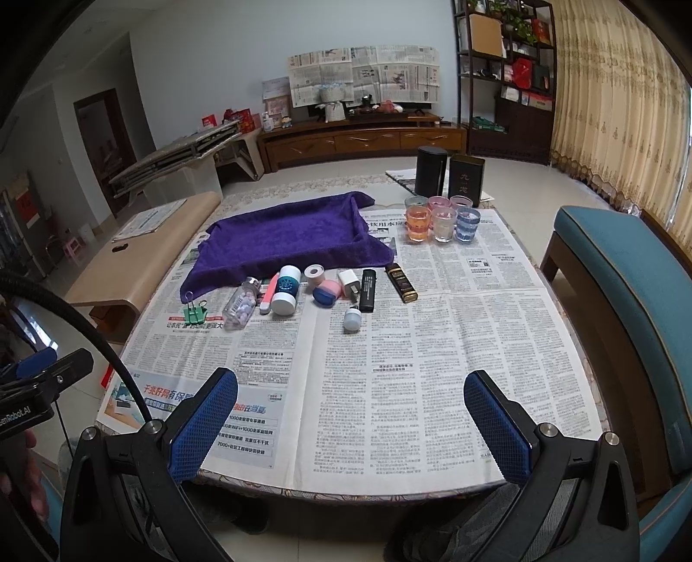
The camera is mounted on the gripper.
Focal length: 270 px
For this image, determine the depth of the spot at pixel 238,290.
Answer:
38.8 centimetres
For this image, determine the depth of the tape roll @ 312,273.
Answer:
41.0 centimetres
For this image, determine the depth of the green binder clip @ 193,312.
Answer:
39.6 centimetres
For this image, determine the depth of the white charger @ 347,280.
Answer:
38.8 centimetres
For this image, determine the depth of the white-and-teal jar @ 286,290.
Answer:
37.8 centimetres
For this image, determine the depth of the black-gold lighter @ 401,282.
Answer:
39.8 centimetres
